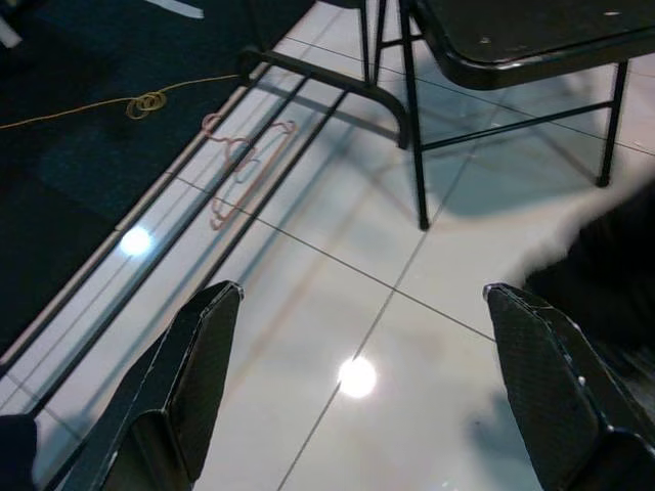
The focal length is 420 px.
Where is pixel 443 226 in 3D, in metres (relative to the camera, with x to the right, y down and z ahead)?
(0.225, -0.035, 0.842)

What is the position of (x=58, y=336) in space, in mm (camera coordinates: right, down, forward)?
(-535, 181, 812)

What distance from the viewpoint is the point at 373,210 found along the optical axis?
876mm

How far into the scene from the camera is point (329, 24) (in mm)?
1183

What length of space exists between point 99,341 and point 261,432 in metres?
0.368

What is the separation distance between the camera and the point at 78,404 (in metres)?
0.744

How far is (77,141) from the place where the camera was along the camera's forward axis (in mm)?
1047

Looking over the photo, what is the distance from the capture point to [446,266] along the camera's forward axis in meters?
0.803

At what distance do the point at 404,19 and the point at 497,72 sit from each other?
0.688 ft

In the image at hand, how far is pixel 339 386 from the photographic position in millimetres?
721

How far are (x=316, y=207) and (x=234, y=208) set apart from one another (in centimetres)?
18.1

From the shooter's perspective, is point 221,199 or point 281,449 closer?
point 281,449

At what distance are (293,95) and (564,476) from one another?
960mm

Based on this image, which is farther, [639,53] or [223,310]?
[639,53]

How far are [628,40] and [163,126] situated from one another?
953 mm

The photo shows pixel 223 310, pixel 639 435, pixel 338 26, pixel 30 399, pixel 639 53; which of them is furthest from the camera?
pixel 338 26

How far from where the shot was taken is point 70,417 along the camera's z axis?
28.95 inches

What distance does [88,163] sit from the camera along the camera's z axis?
3.315 feet

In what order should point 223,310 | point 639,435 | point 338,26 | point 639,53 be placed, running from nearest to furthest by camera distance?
1. point 639,435
2. point 223,310
3. point 639,53
4. point 338,26

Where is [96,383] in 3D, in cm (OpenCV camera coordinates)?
(-43.1, 25.6, 76.0)

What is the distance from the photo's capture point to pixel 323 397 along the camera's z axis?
71.5 centimetres

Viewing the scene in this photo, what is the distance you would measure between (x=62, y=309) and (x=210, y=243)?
321 millimetres

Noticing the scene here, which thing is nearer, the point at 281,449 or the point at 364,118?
the point at 281,449
